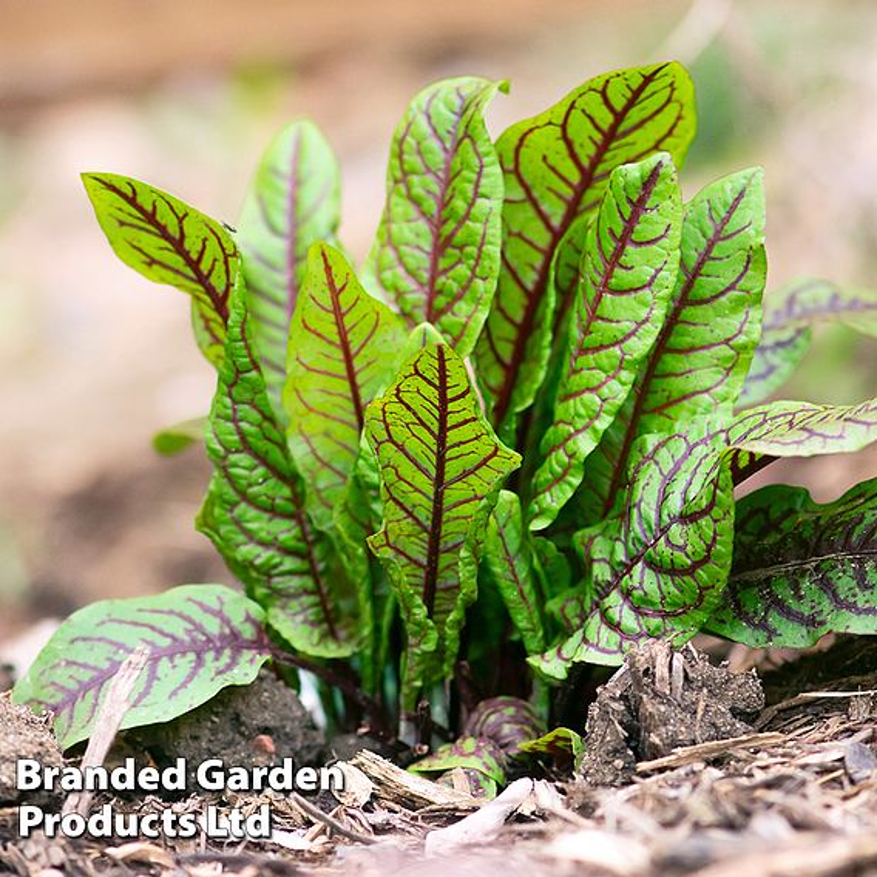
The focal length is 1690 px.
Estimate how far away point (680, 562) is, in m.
0.38
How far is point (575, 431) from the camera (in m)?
0.40
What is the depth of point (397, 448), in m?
0.38
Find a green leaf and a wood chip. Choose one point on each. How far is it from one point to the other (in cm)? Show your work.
Green leaf: at (610, 321), depth ≈ 39.2 cm
Wood chip: at (108, 723), depth ≈ 38.5 cm
Gap across the image ≈ 14.7 cm
Depth gap = 39.2 − 38.5 = 0.7 cm
Distance = √(gap across the image² + depth gap²) = √(14.7² + 0.7²) = 14.7 cm
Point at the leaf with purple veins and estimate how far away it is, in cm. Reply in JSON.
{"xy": [269, 511], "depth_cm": 42.7}
